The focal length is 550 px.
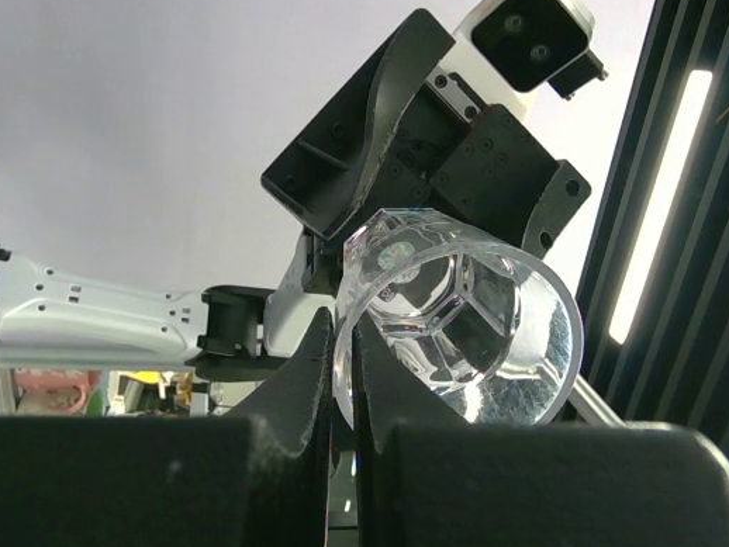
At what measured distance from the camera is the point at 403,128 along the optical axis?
25.9 centimetres

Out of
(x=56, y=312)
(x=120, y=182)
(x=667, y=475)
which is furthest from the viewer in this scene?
(x=120, y=182)

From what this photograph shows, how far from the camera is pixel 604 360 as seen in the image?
8.928ft

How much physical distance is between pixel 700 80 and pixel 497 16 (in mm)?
2264

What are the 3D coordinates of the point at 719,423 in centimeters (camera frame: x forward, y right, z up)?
(213.6, 135.6, -57.4)

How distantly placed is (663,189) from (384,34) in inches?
77.20

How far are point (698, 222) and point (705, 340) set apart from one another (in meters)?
0.45

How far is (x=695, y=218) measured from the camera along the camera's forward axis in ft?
6.91

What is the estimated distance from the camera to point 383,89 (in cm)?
20.7

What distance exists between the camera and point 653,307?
2.43m

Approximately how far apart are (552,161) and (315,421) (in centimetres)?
21.6

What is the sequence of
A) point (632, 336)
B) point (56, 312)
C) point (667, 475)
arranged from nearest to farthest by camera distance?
point (667, 475) < point (56, 312) < point (632, 336)

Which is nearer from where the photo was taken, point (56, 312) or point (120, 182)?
point (56, 312)

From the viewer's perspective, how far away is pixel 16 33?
65.5cm

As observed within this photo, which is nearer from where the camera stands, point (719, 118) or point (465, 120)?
point (465, 120)

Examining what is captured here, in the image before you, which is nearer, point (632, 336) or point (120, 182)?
point (120, 182)

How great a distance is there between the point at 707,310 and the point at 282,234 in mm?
1899

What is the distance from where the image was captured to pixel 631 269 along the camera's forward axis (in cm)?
246.7

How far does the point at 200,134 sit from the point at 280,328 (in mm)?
358

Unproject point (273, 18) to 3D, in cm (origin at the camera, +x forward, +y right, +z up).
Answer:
(70.0, -11.8, 33.1)

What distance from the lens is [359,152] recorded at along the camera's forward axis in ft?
0.65

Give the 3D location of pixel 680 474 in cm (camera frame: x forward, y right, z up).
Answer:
(3.4, 1.9, -1.2)

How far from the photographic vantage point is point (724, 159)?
2.00 meters
